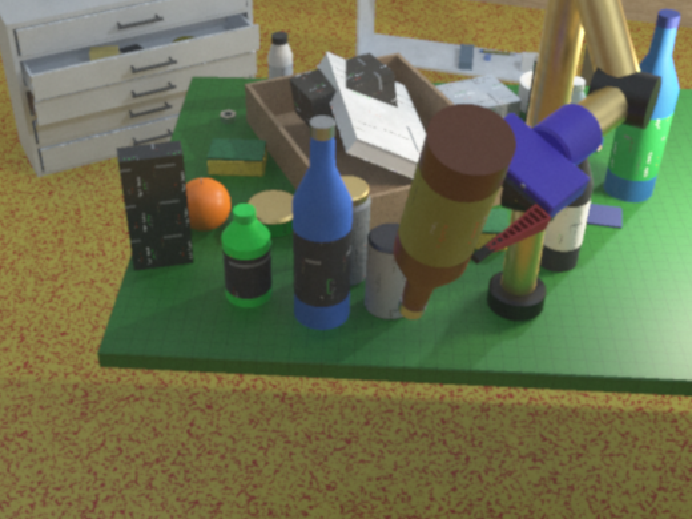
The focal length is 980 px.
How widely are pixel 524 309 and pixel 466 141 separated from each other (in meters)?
0.548

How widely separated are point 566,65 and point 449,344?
1.294 ft

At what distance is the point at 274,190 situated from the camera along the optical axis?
5.001 feet

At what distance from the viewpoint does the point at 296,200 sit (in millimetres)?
1229

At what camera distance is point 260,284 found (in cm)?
134.3

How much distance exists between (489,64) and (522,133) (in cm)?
192.5

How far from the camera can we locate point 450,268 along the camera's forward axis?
0.945 meters

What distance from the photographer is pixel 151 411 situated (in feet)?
7.174

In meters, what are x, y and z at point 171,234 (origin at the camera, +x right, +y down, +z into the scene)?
(-0.250, -0.035, 1.395)

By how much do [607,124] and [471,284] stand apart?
42.1 cm

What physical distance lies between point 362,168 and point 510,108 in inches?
12.23

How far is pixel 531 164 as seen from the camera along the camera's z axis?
998mm

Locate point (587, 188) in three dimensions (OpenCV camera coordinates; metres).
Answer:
(0.327, -0.097, 1.353)

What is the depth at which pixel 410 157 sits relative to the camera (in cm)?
155.5

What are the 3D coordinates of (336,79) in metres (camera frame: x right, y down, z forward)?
(-0.016, -0.296, 1.610)

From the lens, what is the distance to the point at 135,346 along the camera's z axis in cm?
129.6

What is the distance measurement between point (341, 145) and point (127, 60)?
1.256m

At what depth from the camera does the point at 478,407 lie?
2.221m
